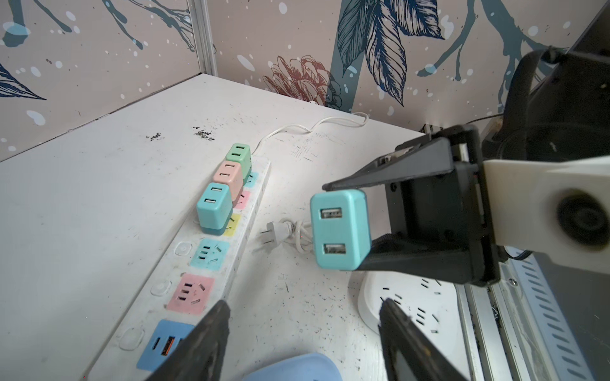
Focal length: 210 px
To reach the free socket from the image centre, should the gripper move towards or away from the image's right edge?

away from

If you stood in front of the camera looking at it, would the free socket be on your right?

yes

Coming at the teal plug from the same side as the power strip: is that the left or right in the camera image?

left

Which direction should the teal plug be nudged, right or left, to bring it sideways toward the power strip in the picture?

left

